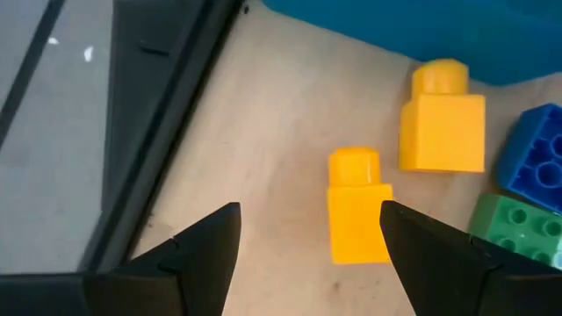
lateral move to align with the yellow brick at pixel x=357, y=206:
right: 0.025 metres
